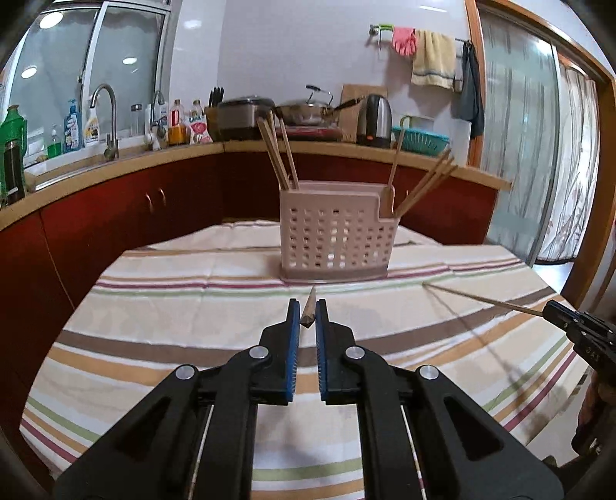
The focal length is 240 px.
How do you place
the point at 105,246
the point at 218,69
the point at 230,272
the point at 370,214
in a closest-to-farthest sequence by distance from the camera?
1. the point at 370,214
2. the point at 230,272
3. the point at 105,246
4. the point at 218,69

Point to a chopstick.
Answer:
(309, 312)

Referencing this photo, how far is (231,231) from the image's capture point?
21.99 inches

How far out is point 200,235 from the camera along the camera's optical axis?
534 mm

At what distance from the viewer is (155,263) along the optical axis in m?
0.39

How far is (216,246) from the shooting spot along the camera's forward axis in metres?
0.48

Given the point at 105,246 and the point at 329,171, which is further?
the point at 329,171

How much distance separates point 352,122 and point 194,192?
873 mm

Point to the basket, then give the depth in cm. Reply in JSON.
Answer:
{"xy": [335, 235], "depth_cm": 33.6}

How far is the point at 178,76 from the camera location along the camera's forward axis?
1024 mm

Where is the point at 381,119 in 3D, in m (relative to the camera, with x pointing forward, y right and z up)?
(0.792, 0.285, 0.502)

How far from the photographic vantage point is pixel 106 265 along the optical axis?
50.9 cm

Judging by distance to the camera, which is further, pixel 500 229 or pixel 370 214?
pixel 500 229

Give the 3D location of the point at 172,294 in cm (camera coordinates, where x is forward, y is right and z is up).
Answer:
(31.6, -20.8, -7.0)

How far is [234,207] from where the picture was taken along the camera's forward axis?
1030mm

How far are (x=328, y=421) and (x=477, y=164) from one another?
4.451 ft

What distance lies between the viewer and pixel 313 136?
0.89m

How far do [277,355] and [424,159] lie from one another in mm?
765

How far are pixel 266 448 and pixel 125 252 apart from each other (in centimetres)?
48.5
